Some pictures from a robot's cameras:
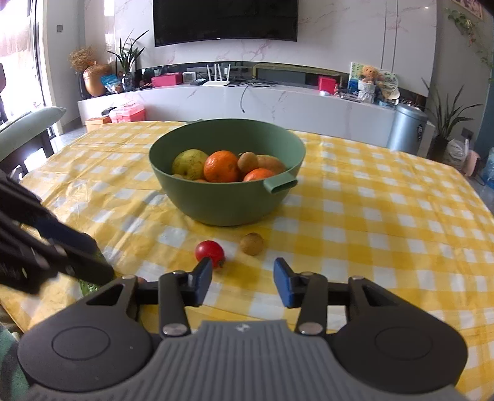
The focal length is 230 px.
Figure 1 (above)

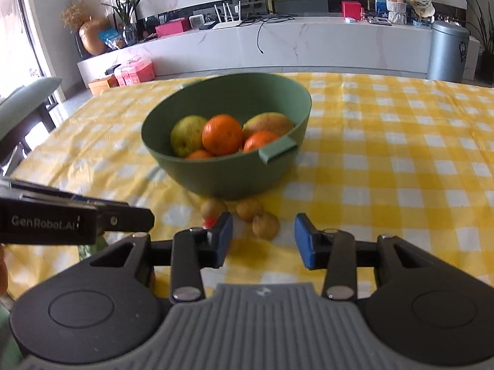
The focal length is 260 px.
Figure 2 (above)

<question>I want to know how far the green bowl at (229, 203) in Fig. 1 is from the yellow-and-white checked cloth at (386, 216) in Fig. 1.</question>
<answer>23.4 centimeters.</answer>
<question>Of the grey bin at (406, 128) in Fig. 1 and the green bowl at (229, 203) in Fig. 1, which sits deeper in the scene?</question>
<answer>The grey bin.</answer>
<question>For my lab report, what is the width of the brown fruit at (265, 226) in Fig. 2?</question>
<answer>2.6 centimeters.</answer>
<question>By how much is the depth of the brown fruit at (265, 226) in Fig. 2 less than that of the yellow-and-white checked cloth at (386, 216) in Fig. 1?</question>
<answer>6.7 centimeters.</answer>
